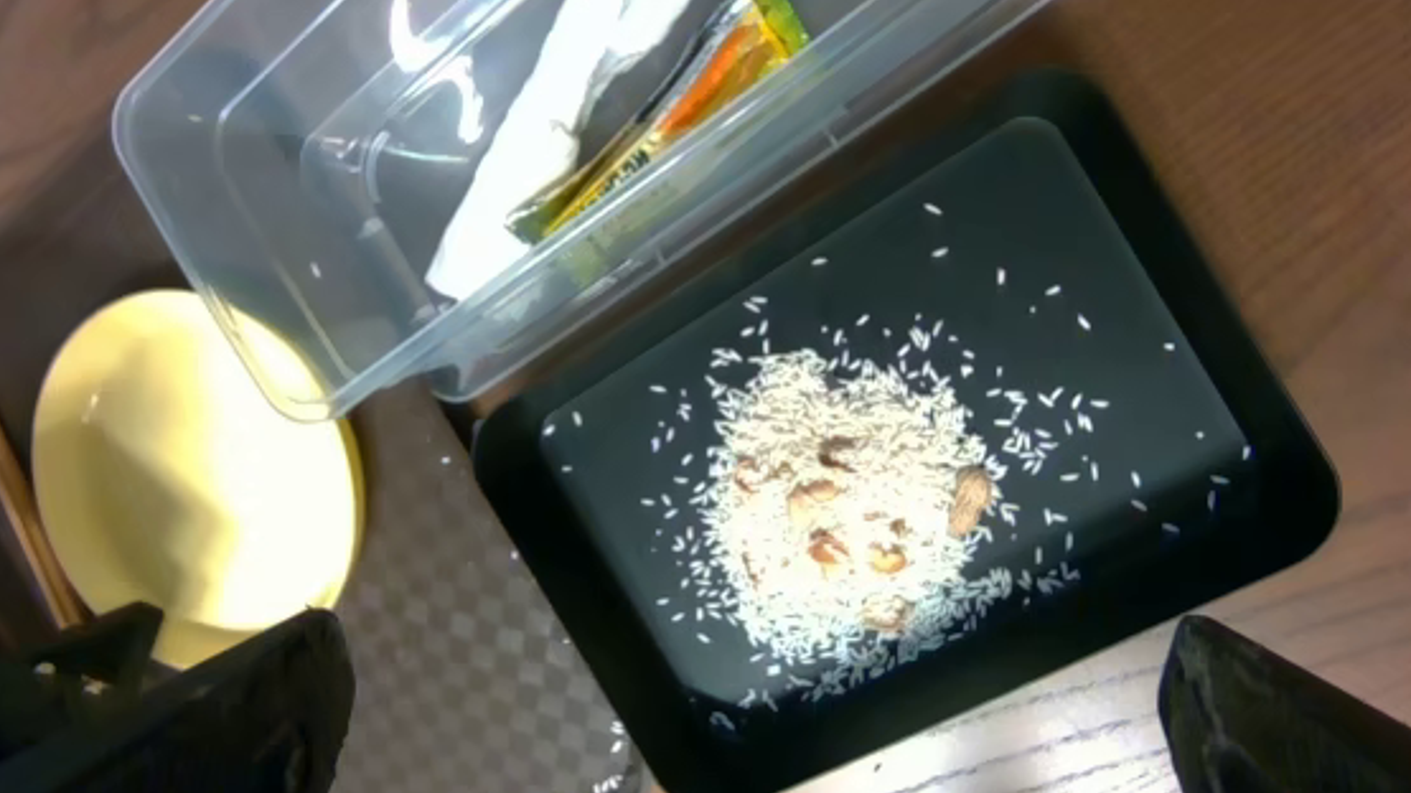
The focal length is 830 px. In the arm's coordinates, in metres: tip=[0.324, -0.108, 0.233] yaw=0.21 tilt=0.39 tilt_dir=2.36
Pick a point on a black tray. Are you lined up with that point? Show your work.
Black tray: pixel (1038, 186)
Where the gripper would land: (882, 415)
Offset right in the picture ≈ 0.055 m
Offset up in the picture ≈ 0.089 m
Picture right, in the arm's axes = (cos(yaw), sin(yaw)) = (cos(0.21), sin(0.21)) = (0.978, 0.208)
Picture up, in the arm's axes = (-sin(yaw), cos(yaw)) = (-0.208, 0.978)
Move = offset right × picture right + offset up × picture up = 0.055 × (0.978, 0.208) + 0.089 × (-0.208, 0.978) = (0.035, 0.098) m
Goal = tip + move = (0.324, -0.108) + (0.035, 0.098) = (0.359, -0.010) m
Distance to move = √(0.035² + 0.098²) = 0.104 m
Lined up (within 0.02 m)? 0.104 ≥ 0.02, so no
